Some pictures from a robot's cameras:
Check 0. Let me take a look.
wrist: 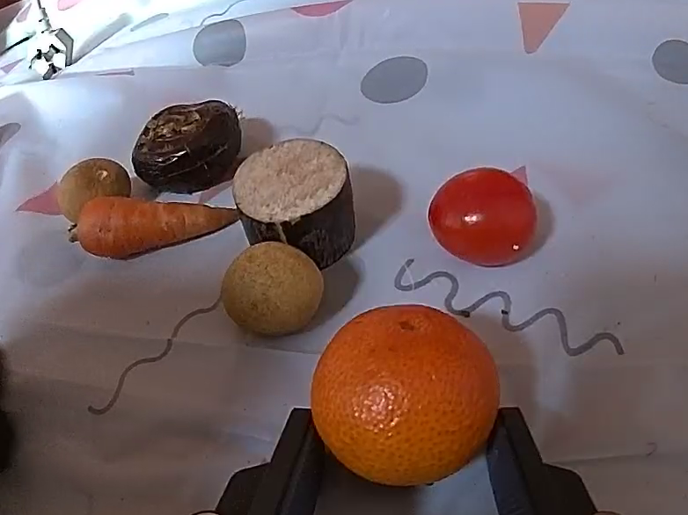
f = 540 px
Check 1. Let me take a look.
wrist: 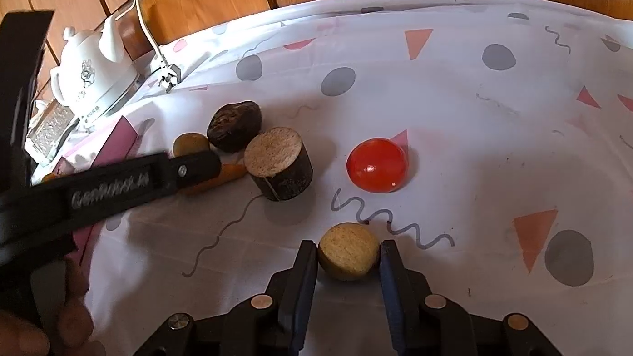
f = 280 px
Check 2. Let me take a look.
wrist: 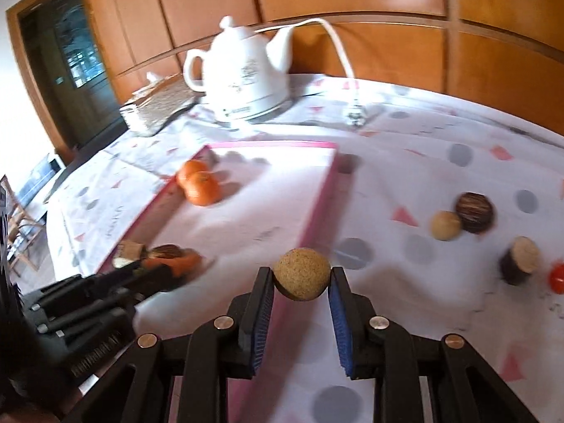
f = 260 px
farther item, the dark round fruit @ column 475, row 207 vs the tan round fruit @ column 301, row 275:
The dark round fruit
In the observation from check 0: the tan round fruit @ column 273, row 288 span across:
2.6 cm
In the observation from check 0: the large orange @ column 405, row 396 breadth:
3.7 cm
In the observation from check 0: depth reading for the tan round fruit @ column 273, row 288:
13.5 cm
